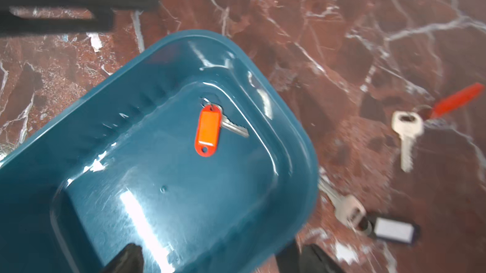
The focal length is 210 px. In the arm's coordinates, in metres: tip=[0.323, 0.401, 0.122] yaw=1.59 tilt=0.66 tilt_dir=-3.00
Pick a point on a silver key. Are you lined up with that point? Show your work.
Silver key: pixel (408, 123)
Going straight down, the gripper lands at: (231, 213)
Gap right in the image ≈ 0.169 m
Gap up in the image ≈ 0.081 m
Image right, in the arm's axes = (cos(yaw), sin(yaw)) = (cos(1.59), sin(1.59)) = (-0.019, 1.000)
Image up, in the arm's axes = (-sin(yaw), cos(yaw)) = (-1.000, -0.019)
Move = gap right * image right + gap up * image up = 0.169 * (-0.019, 1.000) + 0.081 * (-1.000, -0.019) = (-0.084, 0.167) m
Goal = tip + move = (0.323, 0.401) + (-0.084, 0.167) = (0.239, 0.568) m
Length of the move = sqrt((-0.084)^2 + 0.167^2) = 0.187 m
Lined up (within 0.02 m)? 0.187 >= 0.02, so no
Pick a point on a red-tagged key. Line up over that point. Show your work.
Red-tagged key: pixel (466, 94)
Going straight down, the gripper lands at: (231, 213)
Gap right in the image ≈ 0.209 m
Gap up in the image ≈ 0.100 m
Image right, in the arm's axes = (cos(yaw), sin(yaw)) = (cos(1.59), sin(1.59)) = (-0.019, 1.000)
Image up, in the arm's axes = (-sin(yaw), cos(yaw)) = (-1.000, -0.019)
Move = gap right * image right + gap up * image up = 0.209 * (-0.019, 1.000) + 0.100 * (-1.000, -0.019) = (-0.104, 0.207) m
Goal = tip + move = (0.323, 0.401) + (-0.104, 0.207) = (0.219, 0.608) m
Length of the move = sqrt((-0.104)^2 + 0.207^2) = 0.232 m
Already lined up (within 0.02 m)? 0.232 >= 0.02, so no
